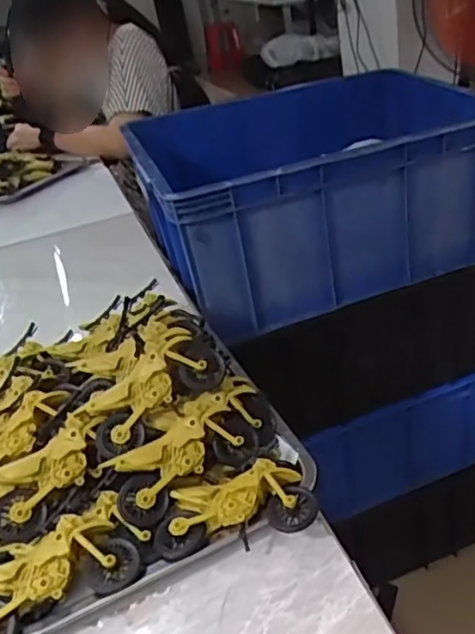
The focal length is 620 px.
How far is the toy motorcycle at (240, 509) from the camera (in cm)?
47.8
